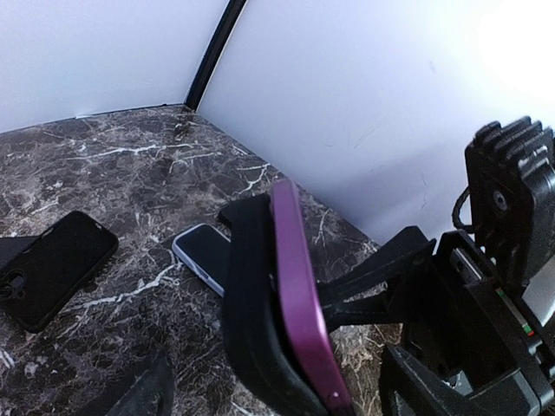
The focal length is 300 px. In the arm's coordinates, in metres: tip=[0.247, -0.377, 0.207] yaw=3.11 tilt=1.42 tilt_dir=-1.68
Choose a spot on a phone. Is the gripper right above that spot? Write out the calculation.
Phone: at (45, 275)
Spot straight below the gripper: below the image
Gap right in the image ≈ -0.164 m
Gap up in the image ≈ 0.109 m
Image right, in the arm's axes = (cos(yaw), sin(yaw)) = (cos(3.11), sin(3.11)) = (-1.000, 0.032)
Image up, in the arm's axes = (-sin(yaw), cos(yaw)) = (-0.032, -1.000)
Move = gap right · image right + gap up · image up = -0.164 · (-1.000, 0.032) + 0.109 · (-0.032, -1.000) = (0.161, -0.114) m
Goal = tip + move = (0.247, -0.377) + (0.161, -0.114) = (0.408, -0.491) m
Length of the move = √(0.161² + (-0.114)²) = 0.197 m
Lined up (within 0.02 m)? 0.197 ≥ 0.02, so no
